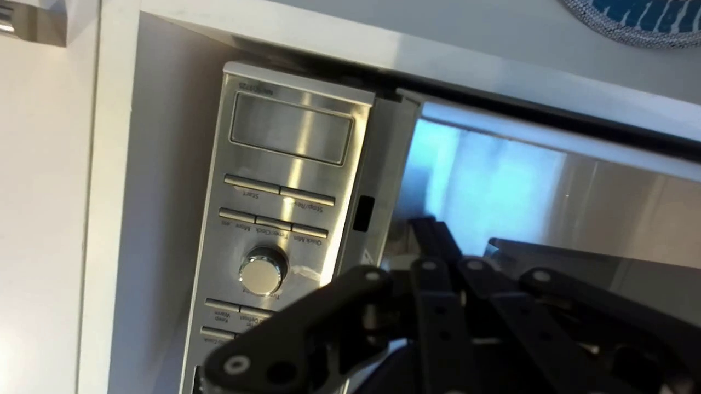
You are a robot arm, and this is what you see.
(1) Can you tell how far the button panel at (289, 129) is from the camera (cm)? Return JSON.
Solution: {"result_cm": 22.9}
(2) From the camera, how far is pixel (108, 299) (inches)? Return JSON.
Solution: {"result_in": 9.2}
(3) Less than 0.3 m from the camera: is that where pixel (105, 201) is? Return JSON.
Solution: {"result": true}
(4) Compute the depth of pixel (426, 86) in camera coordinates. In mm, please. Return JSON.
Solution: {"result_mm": 245}
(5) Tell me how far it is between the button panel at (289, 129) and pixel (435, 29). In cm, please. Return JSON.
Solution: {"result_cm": 41.8}
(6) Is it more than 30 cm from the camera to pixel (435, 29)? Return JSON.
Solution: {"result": true}
